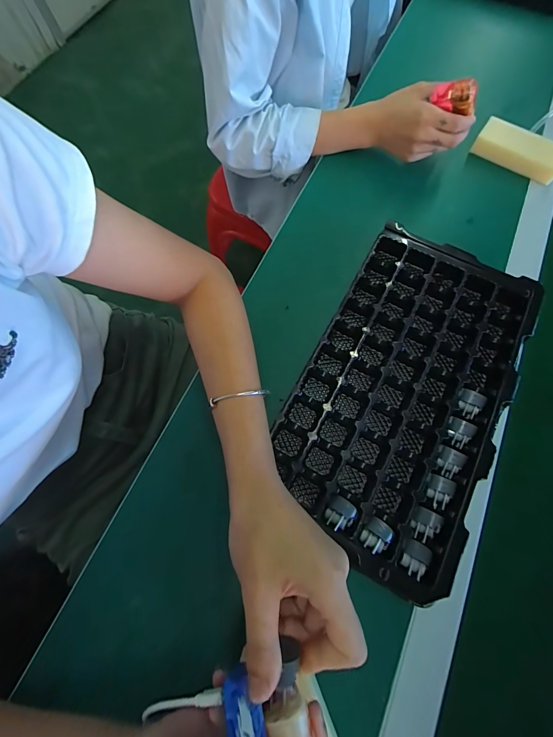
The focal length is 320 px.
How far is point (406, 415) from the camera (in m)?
0.331
